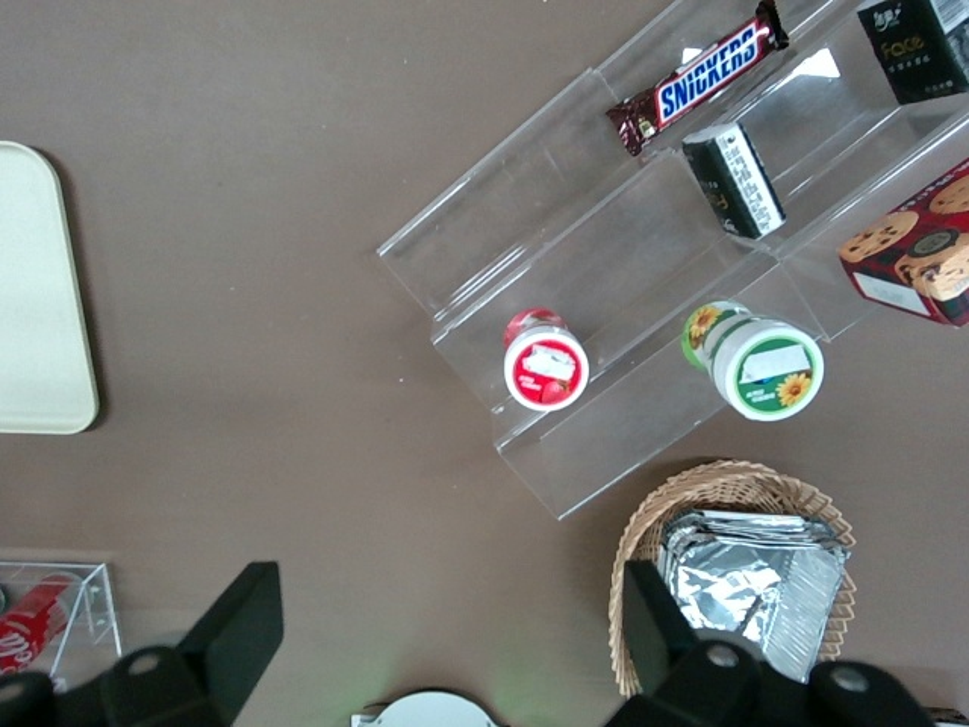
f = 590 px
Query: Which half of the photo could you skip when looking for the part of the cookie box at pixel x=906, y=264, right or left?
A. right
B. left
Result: B.
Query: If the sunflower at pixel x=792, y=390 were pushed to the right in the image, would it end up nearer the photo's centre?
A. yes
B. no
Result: B.
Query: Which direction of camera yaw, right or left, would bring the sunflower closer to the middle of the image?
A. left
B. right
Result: B.
